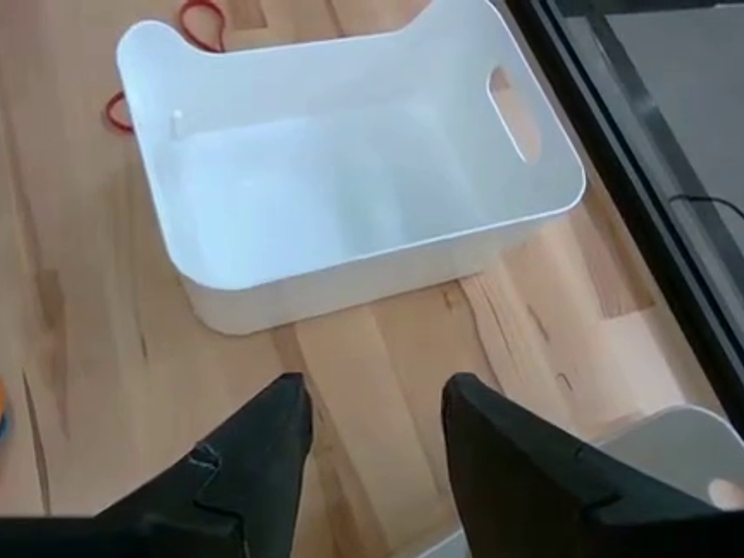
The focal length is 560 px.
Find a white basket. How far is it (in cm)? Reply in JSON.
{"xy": [347, 186], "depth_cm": 33.0}
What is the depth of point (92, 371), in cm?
27.1
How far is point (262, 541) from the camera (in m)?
0.066
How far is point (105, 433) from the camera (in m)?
0.261
